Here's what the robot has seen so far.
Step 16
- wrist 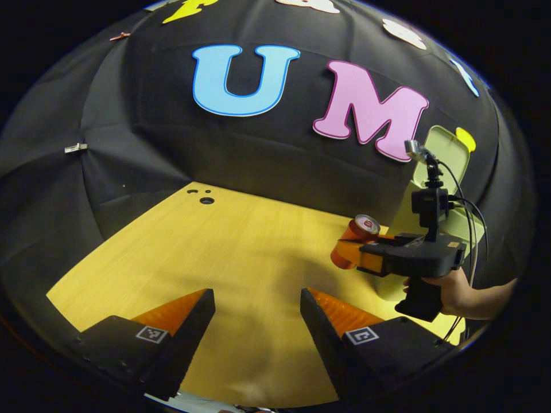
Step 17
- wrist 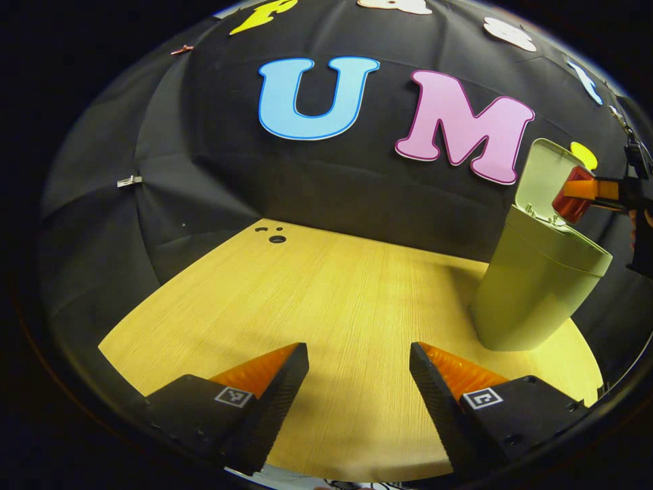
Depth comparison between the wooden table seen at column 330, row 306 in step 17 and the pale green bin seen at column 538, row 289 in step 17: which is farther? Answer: the wooden table
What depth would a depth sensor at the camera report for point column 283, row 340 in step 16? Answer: 24.3 cm
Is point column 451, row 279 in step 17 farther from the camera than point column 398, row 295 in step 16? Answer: yep
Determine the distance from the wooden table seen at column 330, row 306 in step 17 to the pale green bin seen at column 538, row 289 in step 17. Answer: 39.1 cm
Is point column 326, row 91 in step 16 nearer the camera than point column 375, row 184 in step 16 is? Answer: yep
